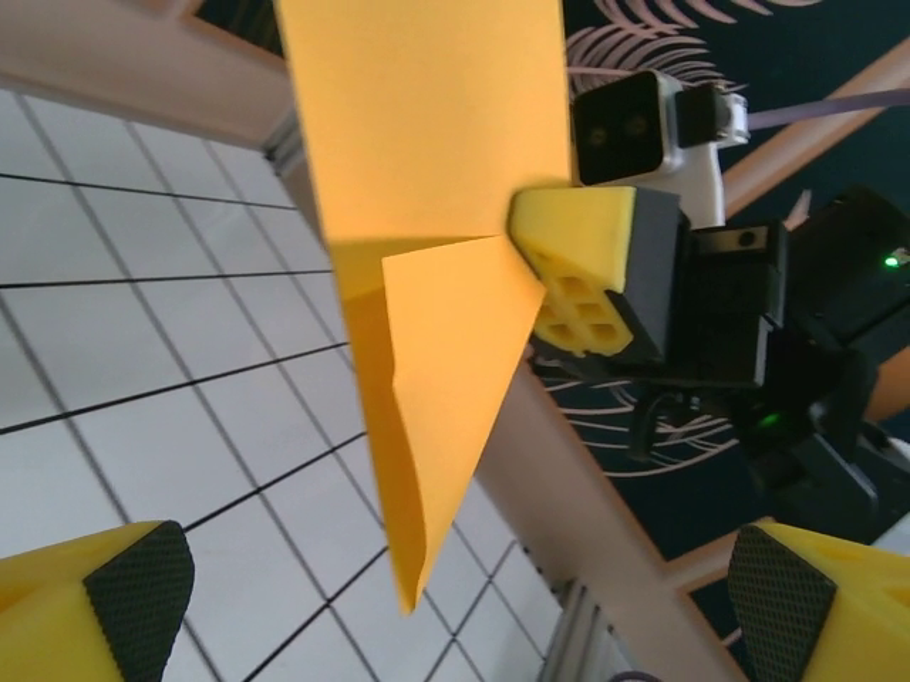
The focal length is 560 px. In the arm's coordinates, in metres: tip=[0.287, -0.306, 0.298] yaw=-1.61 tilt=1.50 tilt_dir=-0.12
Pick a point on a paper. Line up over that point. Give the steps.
Paper: pixel (428, 213)
Where the gripper would land: below the picture
Gap right in the picture: about -0.025 m
Gap up in the picture: about 0.086 m
Picture right, in the arm's axes = (cos(yaw), sin(yaw)) = (cos(-1.61), sin(-1.61)) = (-0.039, -0.999)
Picture up, in the arm's axes = (-sin(yaw), cos(yaw)) = (0.999, -0.039)
Move = gap right * picture right + gap up * picture up = -0.025 * (-0.039, -0.999) + 0.086 * (0.999, -0.039) = (0.087, 0.022) m
New position = tip + move = (0.287, -0.306) + (0.087, 0.022) = (0.374, -0.284) m
Distance to move = sqrt(0.087^2 + 0.022^2) = 0.090 m
Lined up before the move (within 0.02 m)? 0.090 >= 0.02, so no
